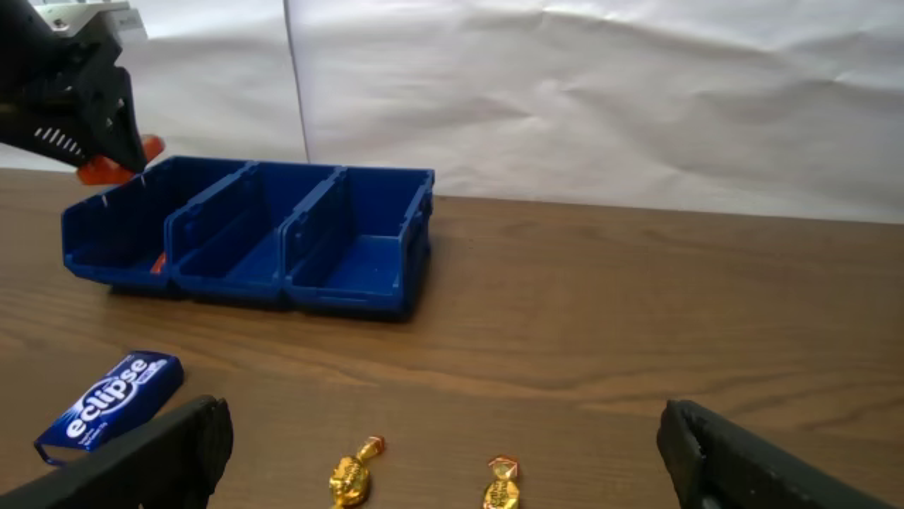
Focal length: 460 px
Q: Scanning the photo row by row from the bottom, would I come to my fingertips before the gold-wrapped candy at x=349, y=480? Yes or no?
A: No.
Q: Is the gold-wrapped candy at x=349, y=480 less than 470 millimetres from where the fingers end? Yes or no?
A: Yes.
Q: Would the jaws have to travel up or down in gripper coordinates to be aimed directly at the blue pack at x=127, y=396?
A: In gripper coordinates, the vertical direction toward the blue pack at x=127, y=396 is down.
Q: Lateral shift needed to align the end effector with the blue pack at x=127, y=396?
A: Roughly 205 millimetres left for the blue pack at x=127, y=396.
